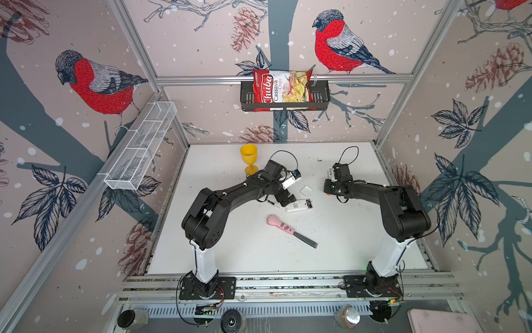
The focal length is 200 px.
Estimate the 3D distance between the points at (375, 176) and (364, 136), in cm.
28.5
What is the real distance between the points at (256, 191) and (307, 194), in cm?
42.9
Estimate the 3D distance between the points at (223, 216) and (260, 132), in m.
0.80
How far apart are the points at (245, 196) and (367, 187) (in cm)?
39.0
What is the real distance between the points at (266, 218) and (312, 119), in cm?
61.7
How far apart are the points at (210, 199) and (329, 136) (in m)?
0.92
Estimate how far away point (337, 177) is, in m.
0.81
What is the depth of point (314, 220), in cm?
91.9
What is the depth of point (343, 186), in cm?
76.5
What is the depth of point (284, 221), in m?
0.92
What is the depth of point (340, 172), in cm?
81.7
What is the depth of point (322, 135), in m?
1.25
